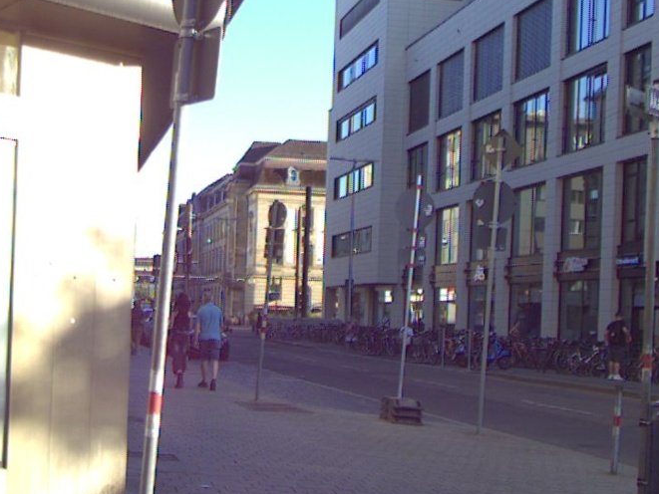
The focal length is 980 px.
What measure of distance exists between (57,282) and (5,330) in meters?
0.45

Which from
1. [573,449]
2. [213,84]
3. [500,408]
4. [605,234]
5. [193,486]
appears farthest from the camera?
[605,234]

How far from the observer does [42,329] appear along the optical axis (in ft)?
19.6

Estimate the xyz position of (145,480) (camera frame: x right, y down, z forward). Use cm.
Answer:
(-142, 173, 736)

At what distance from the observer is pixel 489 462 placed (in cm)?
1053

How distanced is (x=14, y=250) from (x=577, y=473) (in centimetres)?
672

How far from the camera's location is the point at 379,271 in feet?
223

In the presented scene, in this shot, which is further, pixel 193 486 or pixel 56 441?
pixel 193 486

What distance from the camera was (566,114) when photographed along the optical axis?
4903 centimetres

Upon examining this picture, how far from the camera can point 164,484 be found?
734 cm

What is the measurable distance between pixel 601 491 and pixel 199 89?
6.71 m

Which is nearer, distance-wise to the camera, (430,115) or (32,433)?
(32,433)

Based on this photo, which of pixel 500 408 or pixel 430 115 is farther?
pixel 430 115

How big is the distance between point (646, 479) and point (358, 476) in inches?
91.6

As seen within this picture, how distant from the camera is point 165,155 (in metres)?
4.41

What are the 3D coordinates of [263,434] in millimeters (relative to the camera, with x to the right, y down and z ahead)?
(-753, 2022, 10965)

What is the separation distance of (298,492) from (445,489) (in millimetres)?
1461

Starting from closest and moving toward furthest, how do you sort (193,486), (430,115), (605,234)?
(193,486), (605,234), (430,115)

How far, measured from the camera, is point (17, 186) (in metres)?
5.89

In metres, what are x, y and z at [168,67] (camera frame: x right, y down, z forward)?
(-0.74, -0.79, 4.49)

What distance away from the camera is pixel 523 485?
30.6 ft

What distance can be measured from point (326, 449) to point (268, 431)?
1.29 metres

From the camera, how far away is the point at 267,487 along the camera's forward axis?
7.74 metres
